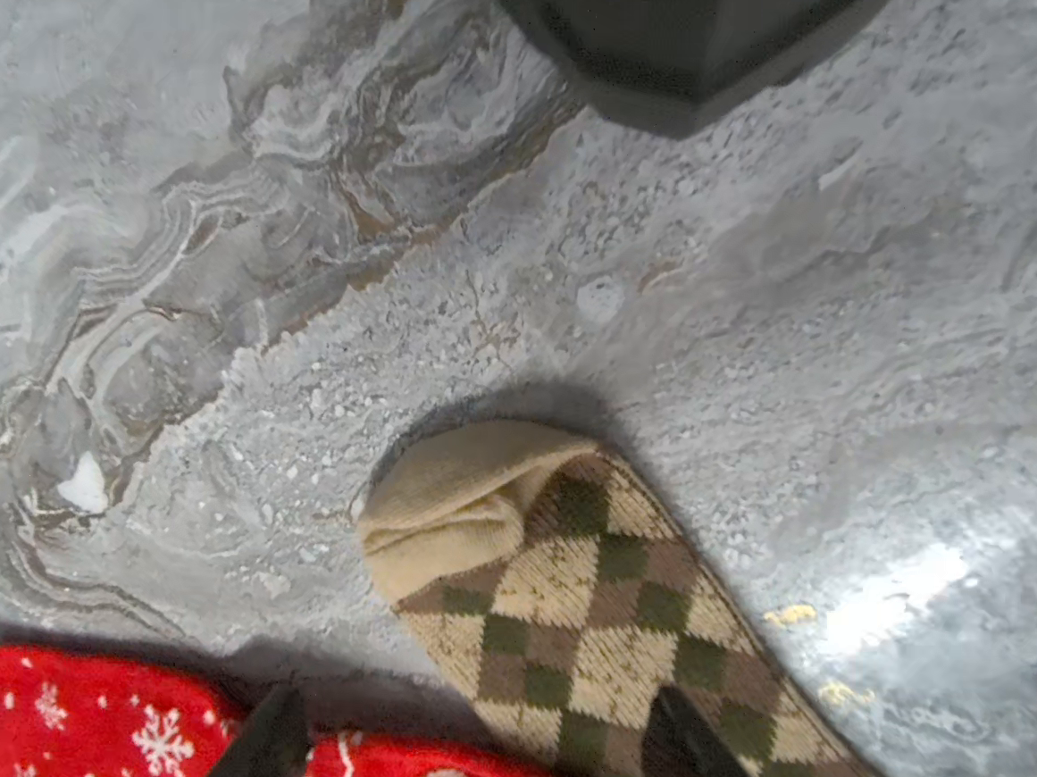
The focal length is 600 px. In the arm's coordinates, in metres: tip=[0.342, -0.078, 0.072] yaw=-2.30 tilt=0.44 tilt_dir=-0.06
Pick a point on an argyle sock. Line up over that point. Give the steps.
Argyle sock: pixel (538, 571)
Going straight down, the gripper lands at: (550, 577)
Offset right in the image ≈ -0.003 m
Offset up in the image ≈ 0.002 m
Image right, in the arm's axes = (cos(yaw), sin(yaw)) = (cos(-2.30), sin(-2.30)) = (-0.666, -0.746)
Image up, in the arm's axes = (-sin(yaw), cos(yaw)) = (0.746, -0.666)
Move = offset right · image right + offset up · image up = -0.003 · (-0.666, -0.746) + 0.002 · (0.746, -0.666) = (0.003, 0.001) m
Goal = tip + move = (0.342, -0.078) + (0.003, 0.001) = (0.345, -0.077) m
Distance to move = √(0.003² + 0.001²) = 0.003 m
Lined up before the move (within 0.02 m)? 0.003 < 0.02, so yes
